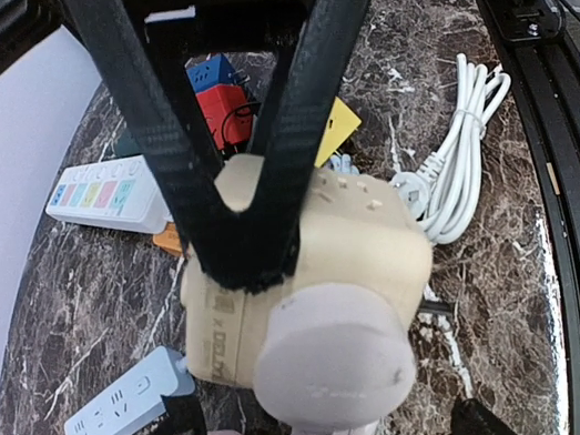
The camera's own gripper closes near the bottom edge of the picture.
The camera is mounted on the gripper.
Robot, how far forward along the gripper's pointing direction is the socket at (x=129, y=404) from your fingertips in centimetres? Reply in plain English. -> 12.3 cm forward.
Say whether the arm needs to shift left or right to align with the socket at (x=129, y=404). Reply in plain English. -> My answer: left.
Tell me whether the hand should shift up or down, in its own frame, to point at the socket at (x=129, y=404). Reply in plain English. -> Shift down.
